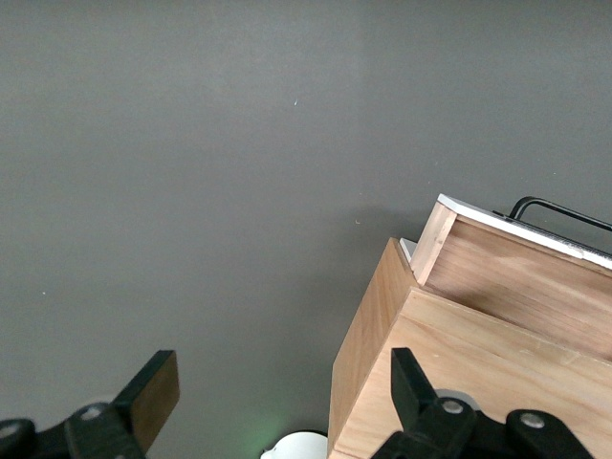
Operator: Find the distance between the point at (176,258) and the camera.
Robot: 64.2 cm
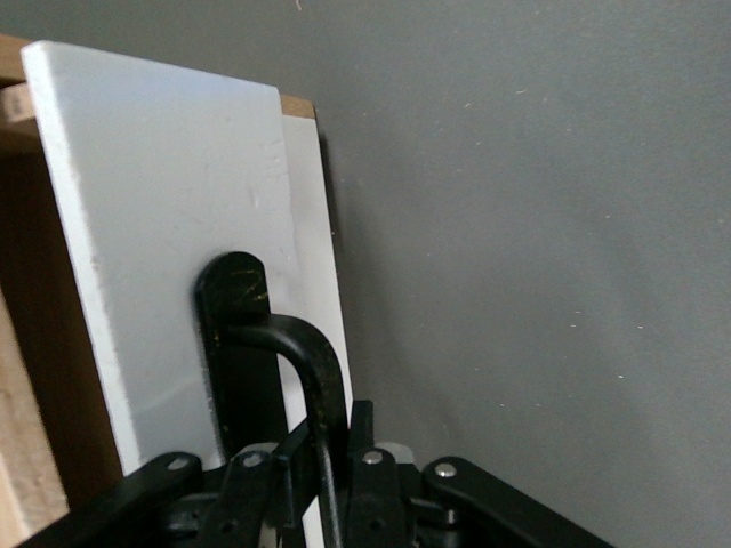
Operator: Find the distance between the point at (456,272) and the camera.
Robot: 28.2 cm
